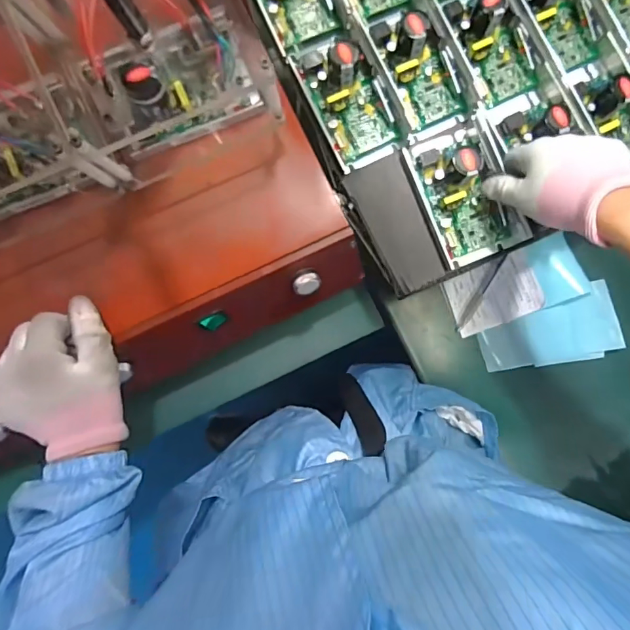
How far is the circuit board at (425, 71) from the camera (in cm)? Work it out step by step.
Opposite edges: (396, 11), (443, 120)
Physical span: about 11.6 cm
Apparent span = sqrt((443 - 396)^2 + (120 - 11)^2) = 119 px
Focal length: about 460 px
Depth = focal length * physical span / apparent span = 460 * 11.6 / 119 = 44.8 cm
